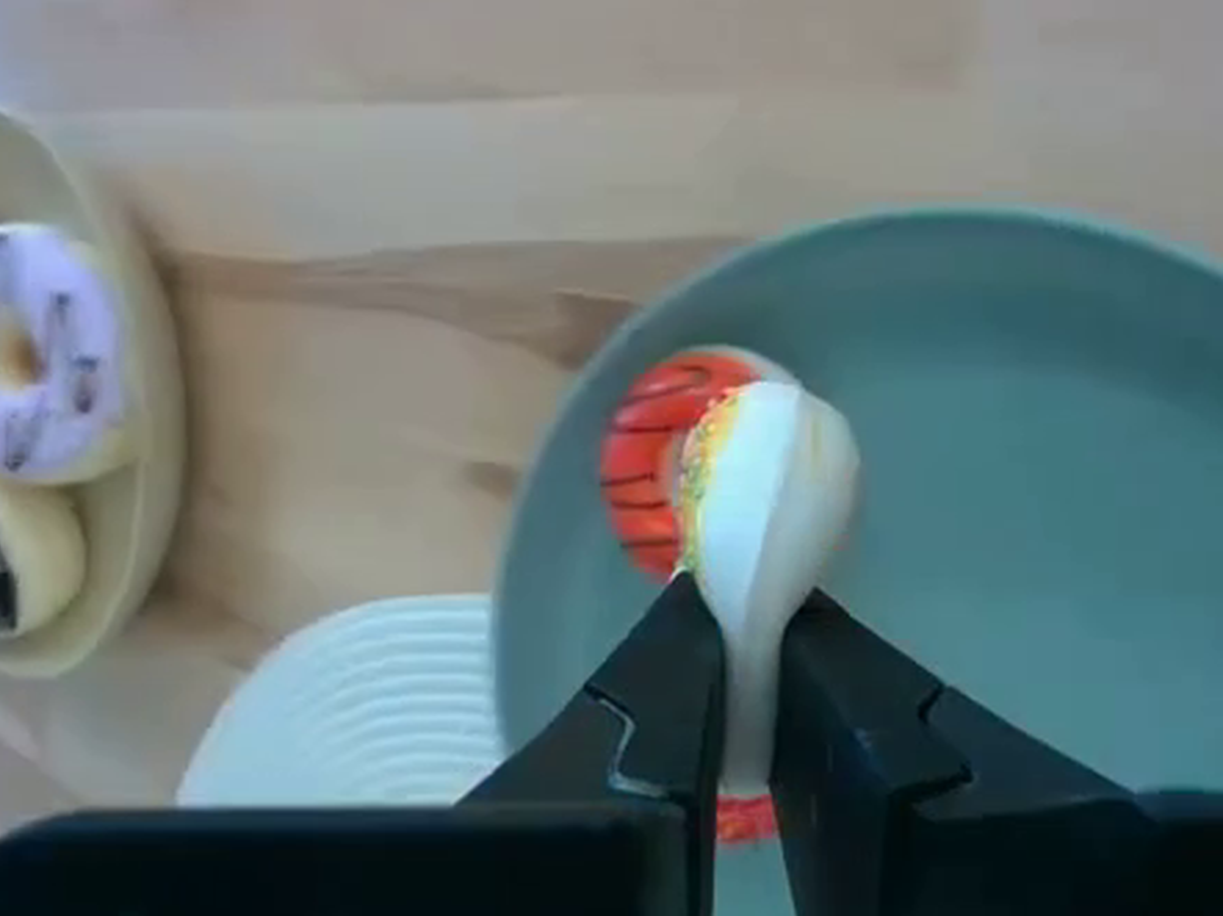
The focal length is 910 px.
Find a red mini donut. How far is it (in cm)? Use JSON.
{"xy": [676, 391], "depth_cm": 17.1}
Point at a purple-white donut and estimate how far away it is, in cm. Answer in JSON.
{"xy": [4, 366], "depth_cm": 27.8}
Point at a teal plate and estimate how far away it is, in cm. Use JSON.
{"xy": [1185, 546], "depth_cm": 14.8}
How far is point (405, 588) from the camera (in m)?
0.250
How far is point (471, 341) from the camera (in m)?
0.227
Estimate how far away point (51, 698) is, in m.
0.363
